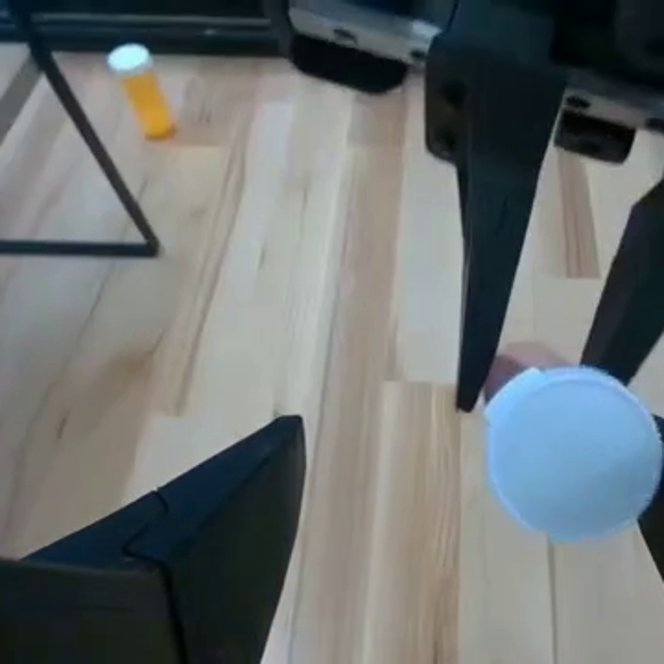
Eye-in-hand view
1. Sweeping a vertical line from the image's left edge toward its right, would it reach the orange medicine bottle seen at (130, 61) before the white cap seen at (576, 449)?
Yes
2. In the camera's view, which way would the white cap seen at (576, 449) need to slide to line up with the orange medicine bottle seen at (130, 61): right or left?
Left
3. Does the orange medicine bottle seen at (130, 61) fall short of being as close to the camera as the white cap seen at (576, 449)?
Yes
